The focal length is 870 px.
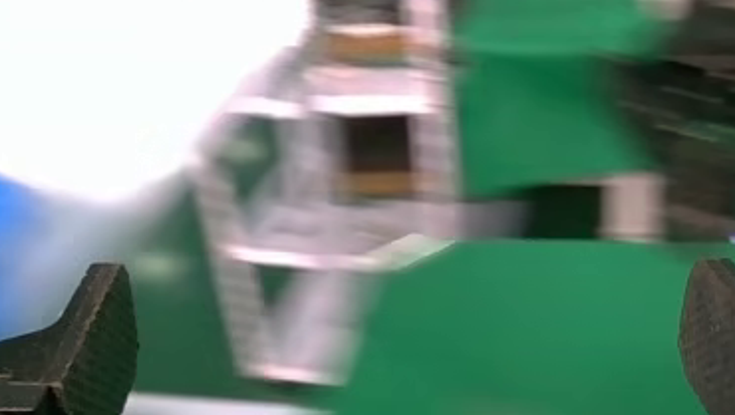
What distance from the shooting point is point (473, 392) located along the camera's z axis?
66.2 centimetres

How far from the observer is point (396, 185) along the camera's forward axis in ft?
5.877

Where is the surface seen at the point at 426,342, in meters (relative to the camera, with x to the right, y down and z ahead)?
(0.048, 0.113, 0.722)

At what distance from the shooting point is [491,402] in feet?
2.136

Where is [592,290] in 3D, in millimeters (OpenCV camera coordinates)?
(195, 73, 753)

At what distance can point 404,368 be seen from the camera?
0.697 metres

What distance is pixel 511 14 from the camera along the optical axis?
1425 mm

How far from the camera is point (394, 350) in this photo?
28.27 inches

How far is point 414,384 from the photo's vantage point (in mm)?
680

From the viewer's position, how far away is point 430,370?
2.273 ft

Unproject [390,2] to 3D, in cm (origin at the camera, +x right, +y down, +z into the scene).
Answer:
(4.3, -39.8, 169.9)

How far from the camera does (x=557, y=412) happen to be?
2.079 feet
